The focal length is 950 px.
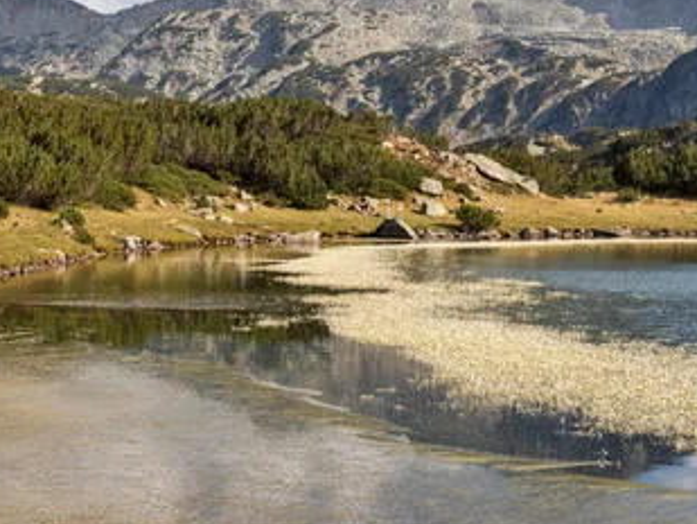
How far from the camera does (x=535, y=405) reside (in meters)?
23.7

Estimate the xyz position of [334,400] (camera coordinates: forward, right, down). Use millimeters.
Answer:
(24632, -363, 3600)

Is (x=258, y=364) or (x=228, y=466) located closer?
(x=228, y=466)

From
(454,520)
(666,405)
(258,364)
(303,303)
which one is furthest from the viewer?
(303,303)

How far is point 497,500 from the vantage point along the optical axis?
16.3 m

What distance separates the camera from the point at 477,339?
34057mm

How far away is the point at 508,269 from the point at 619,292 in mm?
16763

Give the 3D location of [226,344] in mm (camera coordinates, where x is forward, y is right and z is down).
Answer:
(34521, -4469, 3018)

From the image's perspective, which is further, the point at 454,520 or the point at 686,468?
the point at 686,468

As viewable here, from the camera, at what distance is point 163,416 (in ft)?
74.0

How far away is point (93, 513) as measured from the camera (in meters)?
15.2

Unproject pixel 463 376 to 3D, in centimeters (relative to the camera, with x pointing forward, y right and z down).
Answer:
(2723, 325, 324)

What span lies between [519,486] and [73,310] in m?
30.7

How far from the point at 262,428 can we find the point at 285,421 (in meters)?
0.83

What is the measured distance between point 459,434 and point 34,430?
9.41 meters

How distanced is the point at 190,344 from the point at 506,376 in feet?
41.2

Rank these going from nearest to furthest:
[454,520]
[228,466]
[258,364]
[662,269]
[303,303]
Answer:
1. [454,520]
2. [228,466]
3. [258,364]
4. [303,303]
5. [662,269]

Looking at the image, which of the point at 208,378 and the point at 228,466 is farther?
the point at 208,378

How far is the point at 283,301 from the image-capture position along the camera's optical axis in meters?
47.5

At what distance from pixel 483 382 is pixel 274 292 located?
2680 centimetres

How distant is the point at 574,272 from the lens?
68393 millimetres

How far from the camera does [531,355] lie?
3061cm

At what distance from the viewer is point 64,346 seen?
109 feet
